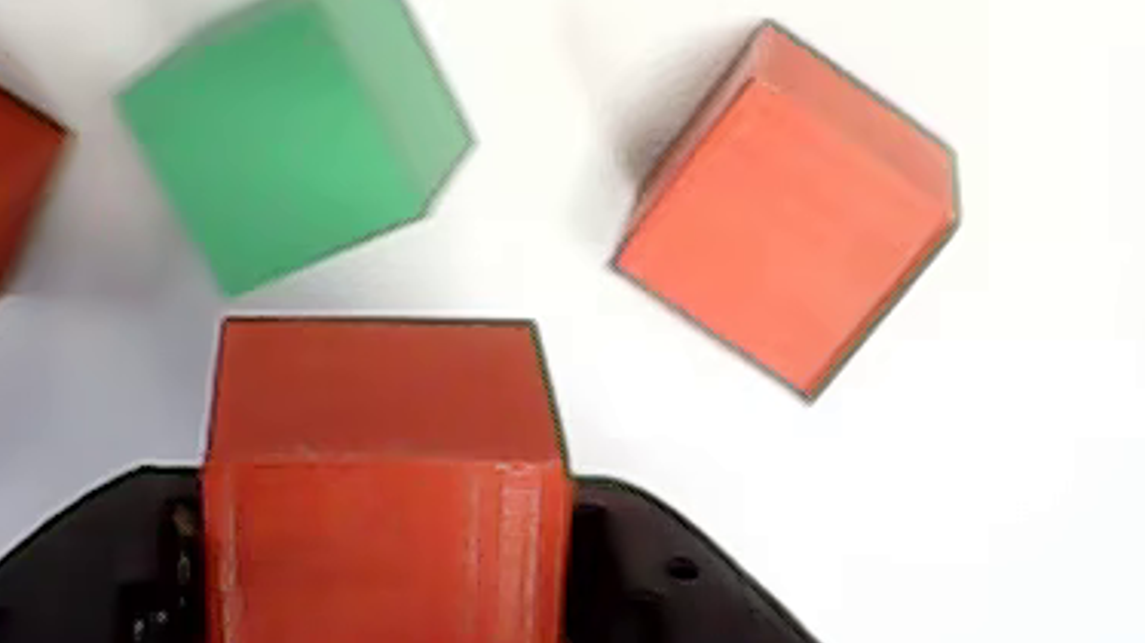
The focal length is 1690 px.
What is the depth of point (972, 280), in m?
0.15
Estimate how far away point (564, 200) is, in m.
0.16
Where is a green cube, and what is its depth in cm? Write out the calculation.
Position in the image: (304, 130)
Edges: (170, 196), (432, 62)
Apparent span = sqrt((432 - 170)^2 + (196 - 62)^2) = 294 px
Physical span: about 2.8 cm
Distance = focal length * physical span / apparent span = 1690 * 2.8 / 294 = 16.1 cm
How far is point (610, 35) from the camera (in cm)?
15.7
